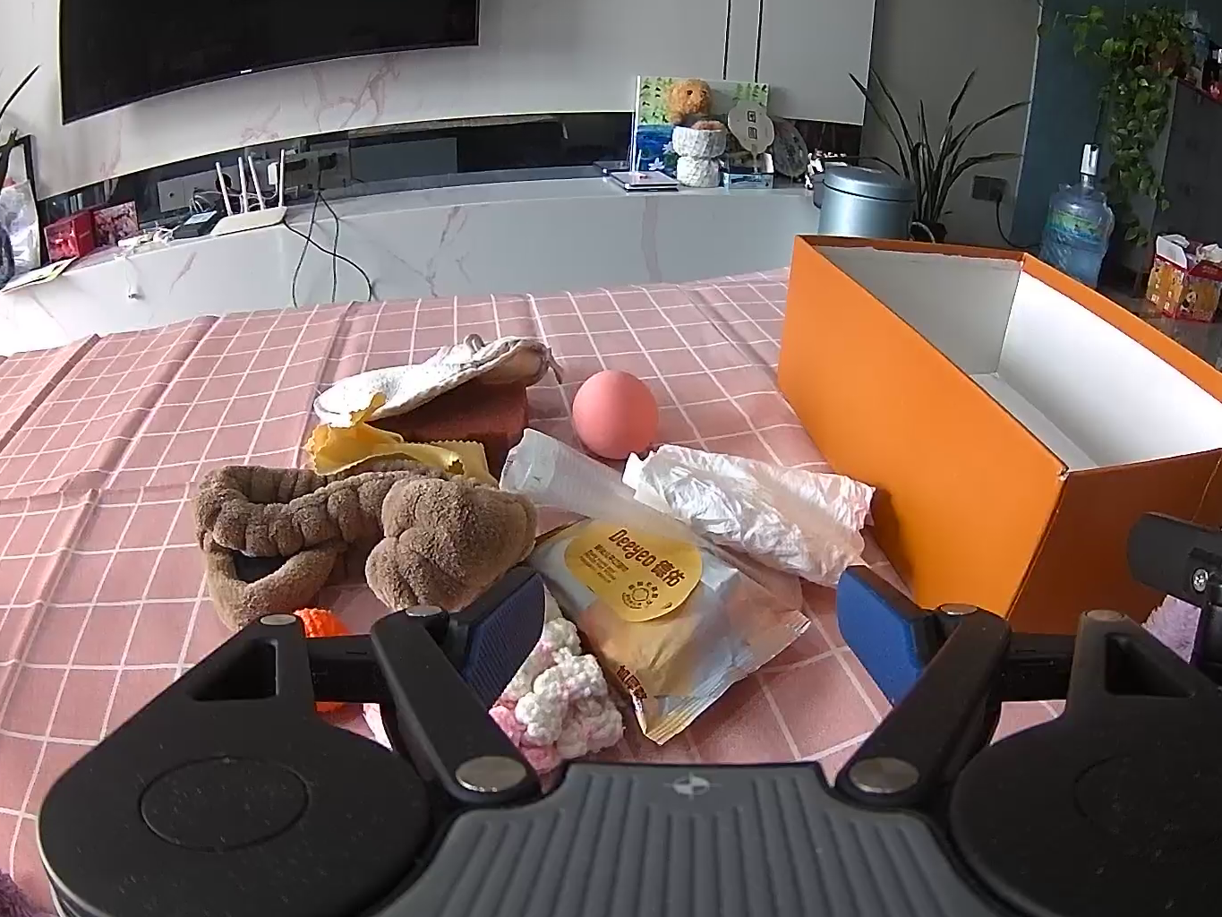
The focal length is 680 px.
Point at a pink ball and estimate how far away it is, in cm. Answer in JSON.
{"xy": [614, 410], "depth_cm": 39.5}
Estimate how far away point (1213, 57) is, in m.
2.075
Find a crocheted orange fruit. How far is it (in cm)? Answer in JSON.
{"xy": [316, 616], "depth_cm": 23.6}
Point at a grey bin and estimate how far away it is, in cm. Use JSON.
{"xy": [863, 204], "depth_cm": 155.0}
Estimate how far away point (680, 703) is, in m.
0.239
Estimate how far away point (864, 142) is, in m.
1.946
